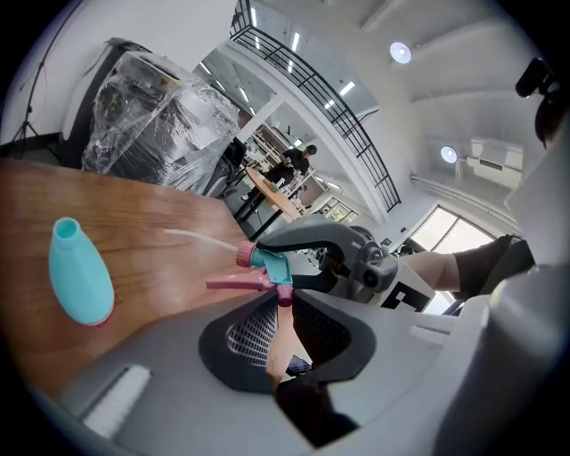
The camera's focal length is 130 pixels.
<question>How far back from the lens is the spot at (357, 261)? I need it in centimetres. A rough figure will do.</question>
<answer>The estimated depth of the spot at (357, 261) from the camera is 13 cm.</answer>
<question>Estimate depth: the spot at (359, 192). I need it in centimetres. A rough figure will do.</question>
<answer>The spot at (359, 192) lies at roughly 378 cm from the camera.</answer>
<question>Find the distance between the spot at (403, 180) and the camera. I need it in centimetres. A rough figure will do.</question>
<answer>The distance from the camera to the spot at (403, 180) is 358 cm.</answer>
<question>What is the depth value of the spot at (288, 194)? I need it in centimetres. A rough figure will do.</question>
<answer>Looking through the camera, the spot at (288, 194) is about 377 cm away.</answer>
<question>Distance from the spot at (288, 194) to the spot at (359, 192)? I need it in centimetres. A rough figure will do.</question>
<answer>As the crow flies, the spot at (359, 192) to the spot at (288, 194) is 221 cm.</answer>
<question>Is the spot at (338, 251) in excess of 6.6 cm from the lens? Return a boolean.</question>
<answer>True</answer>
